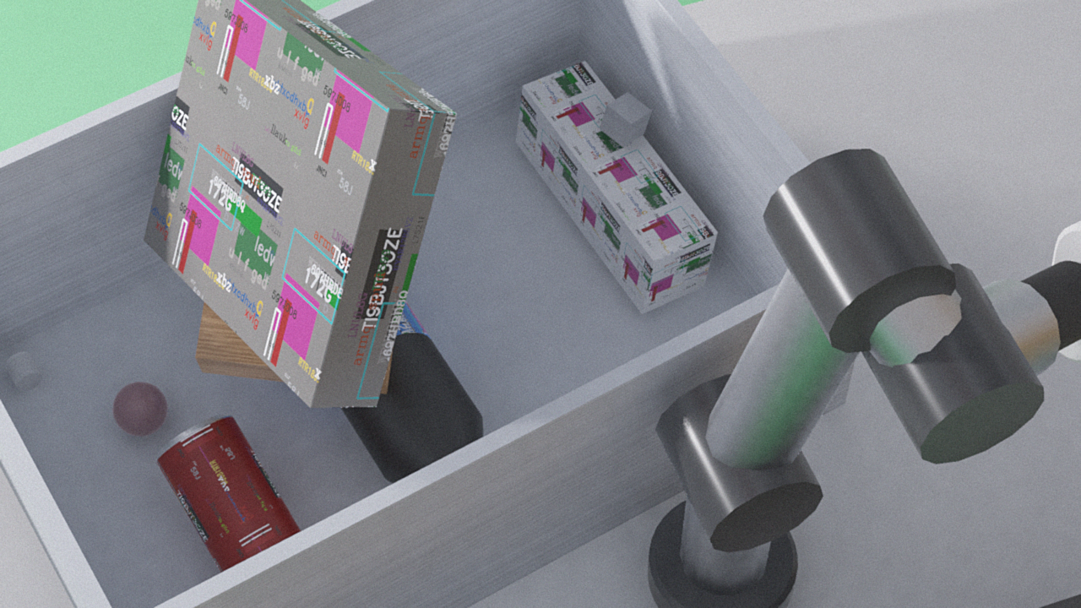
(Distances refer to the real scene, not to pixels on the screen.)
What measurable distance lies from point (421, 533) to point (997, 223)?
2.008ft

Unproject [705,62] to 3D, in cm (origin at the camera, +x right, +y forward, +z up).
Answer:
(12.5, 166.8, 18.3)

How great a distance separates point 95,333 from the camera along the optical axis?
5.875 ft

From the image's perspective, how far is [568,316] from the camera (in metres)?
1.799

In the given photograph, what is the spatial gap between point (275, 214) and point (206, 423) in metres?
0.196

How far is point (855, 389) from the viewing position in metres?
1.765

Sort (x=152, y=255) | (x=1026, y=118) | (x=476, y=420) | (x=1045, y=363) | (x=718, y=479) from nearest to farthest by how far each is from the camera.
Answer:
1. (x=1045, y=363)
2. (x=718, y=479)
3. (x=476, y=420)
4. (x=152, y=255)
5. (x=1026, y=118)

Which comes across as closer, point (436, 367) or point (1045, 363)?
point (1045, 363)

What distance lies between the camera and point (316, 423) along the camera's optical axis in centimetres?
174.6

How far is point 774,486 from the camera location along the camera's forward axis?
146.7 centimetres

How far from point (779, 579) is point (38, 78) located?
177.0cm

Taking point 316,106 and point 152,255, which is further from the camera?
point 152,255

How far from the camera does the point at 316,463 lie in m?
1.727

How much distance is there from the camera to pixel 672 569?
1.642m

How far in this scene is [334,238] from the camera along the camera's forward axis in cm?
146.3

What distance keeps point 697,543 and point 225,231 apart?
15.91 inches

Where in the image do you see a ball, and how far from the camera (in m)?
(140, 409), 1.707 m

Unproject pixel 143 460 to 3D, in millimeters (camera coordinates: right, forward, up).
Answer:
(-311, 1728, -122)
